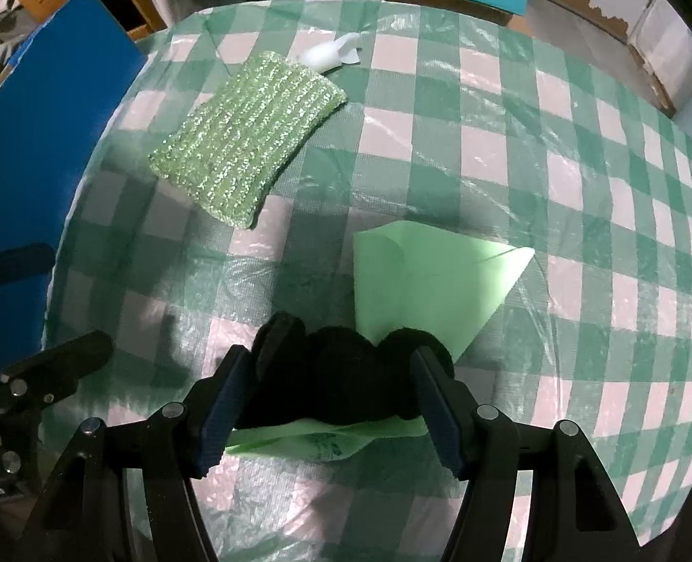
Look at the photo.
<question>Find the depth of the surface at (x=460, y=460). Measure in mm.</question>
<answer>62 mm</answer>
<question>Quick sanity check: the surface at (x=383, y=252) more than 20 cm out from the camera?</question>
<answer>no</answer>
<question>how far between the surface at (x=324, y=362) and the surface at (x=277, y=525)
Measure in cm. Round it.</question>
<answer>10 cm</answer>
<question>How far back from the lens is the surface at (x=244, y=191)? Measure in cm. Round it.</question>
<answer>14 cm</answer>
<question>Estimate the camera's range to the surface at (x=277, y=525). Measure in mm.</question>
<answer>115 mm</answer>
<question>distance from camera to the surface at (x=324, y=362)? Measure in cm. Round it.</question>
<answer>11 cm</answer>
